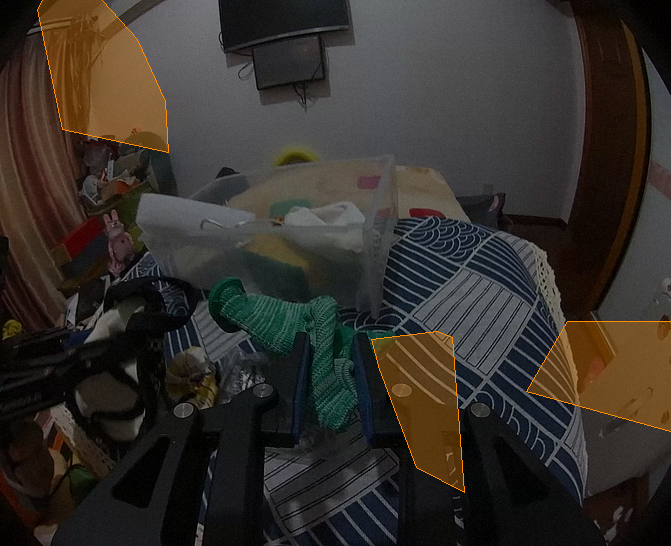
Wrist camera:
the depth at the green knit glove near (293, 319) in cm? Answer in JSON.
{"estimate_cm": 12.8}
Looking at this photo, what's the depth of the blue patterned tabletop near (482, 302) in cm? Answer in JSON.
{"estimate_cm": 17.1}
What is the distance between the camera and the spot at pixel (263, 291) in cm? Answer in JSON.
{"estimate_cm": 22.0}
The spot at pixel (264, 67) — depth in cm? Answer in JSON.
{"estimate_cm": 105.0}
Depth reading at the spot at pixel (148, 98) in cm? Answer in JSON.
{"estimate_cm": 115.0}
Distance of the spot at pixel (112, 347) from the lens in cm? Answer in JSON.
{"estimate_cm": 11.5}
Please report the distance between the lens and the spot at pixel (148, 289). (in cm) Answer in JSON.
{"estimate_cm": 13.4}
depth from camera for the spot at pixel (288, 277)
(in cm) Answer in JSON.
{"estimate_cm": 19.8}
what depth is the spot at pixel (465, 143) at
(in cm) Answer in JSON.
{"estimate_cm": 129.9}
